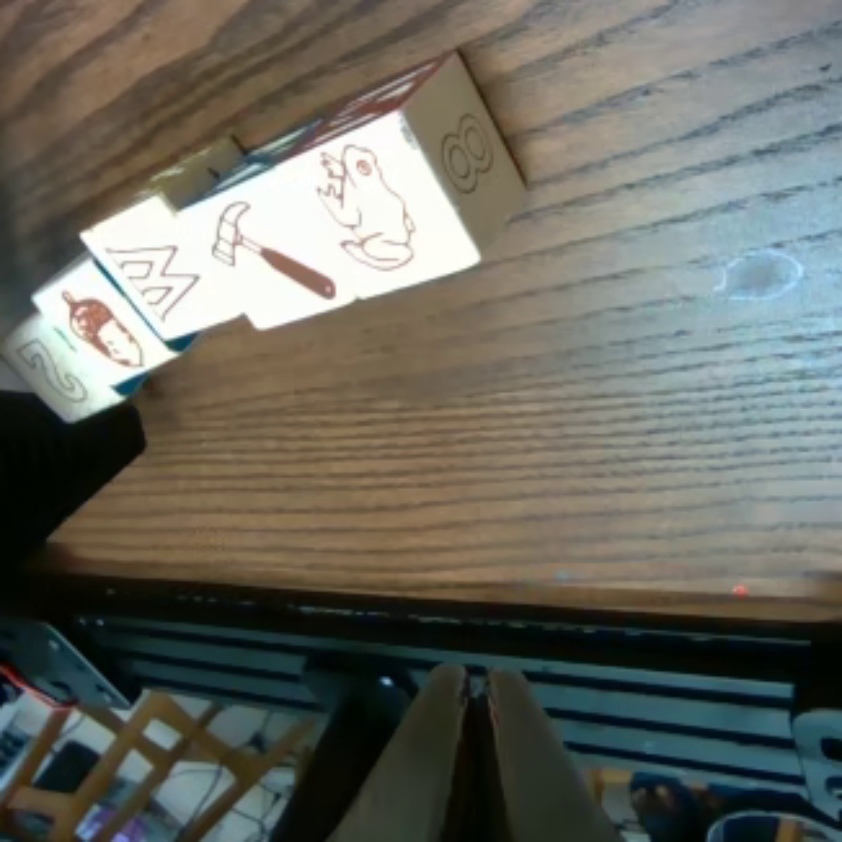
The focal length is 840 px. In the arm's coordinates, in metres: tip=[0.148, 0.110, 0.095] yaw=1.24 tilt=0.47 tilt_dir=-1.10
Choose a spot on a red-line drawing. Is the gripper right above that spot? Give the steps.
Red-line drawing: pixel (362, 202)
Going straight down, the gripper lands at: (652, 235)
Error right in the image ≈ -0.049 m
Error up in the image ≈ 0.014 m
Image right, in the arm's axes = (cos(yaw), sin(yaw)) = (cos(1.24), sin(1.24)) = (0.325, 0.946)
Image up, in the arm's axes = (-sin(yaw), cos(yaw)) = (-0.946, 0.325)
Move = error right × image right + error up × image up = -0.049 × (0.325, 0.946) + 0.014 × (-0.946, 0.325) = (-0.029, -0.042) m
New position = tip + move = (0.148, 0.110) + (-0.029, -0.042) = (0.119, 0.068) m
Length of the move = √((-0.029)² + (-0.042)²) = 0.051 m
Lined up (within 0.02 m)? 0.051 ≥ 0.02, so no
